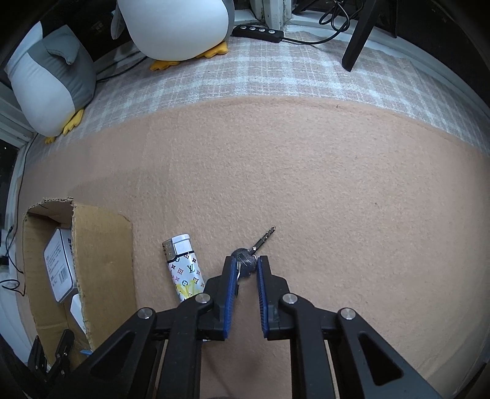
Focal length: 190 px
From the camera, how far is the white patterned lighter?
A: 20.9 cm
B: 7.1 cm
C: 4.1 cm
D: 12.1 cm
D
